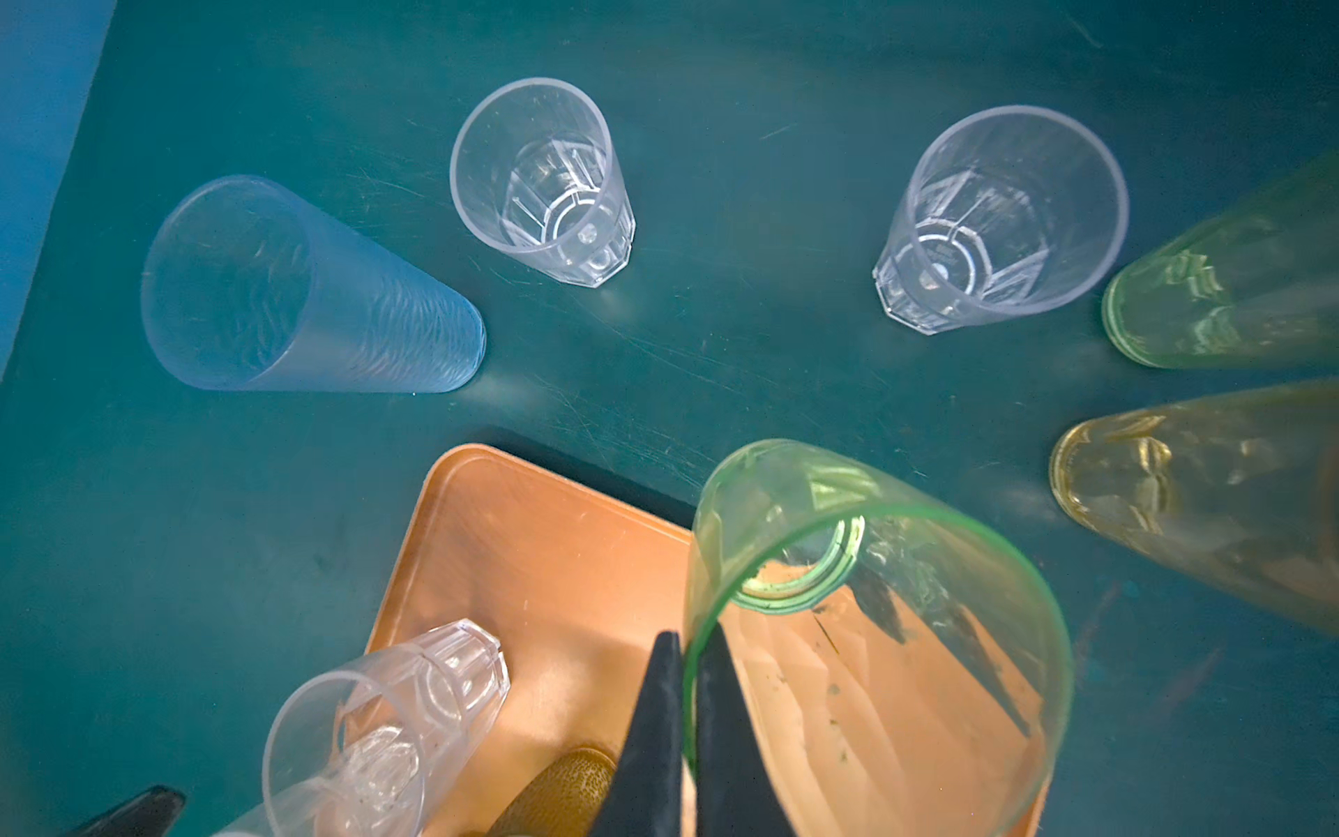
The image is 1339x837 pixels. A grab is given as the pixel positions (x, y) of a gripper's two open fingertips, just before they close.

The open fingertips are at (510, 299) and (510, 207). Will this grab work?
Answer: No

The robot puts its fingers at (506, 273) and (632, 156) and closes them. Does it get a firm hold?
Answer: Yes

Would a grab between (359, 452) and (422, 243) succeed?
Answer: No

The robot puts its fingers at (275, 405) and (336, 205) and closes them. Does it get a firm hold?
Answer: Yes

